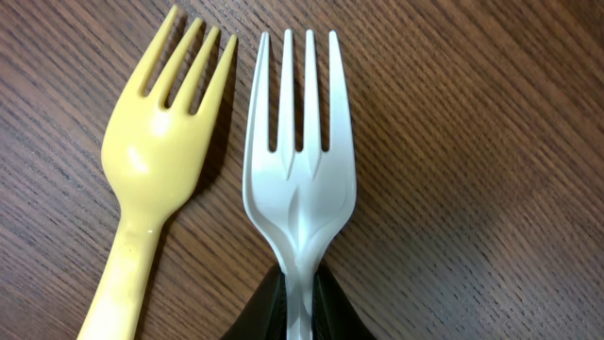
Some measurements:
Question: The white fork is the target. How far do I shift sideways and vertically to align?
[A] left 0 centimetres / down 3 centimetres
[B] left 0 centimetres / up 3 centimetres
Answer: B

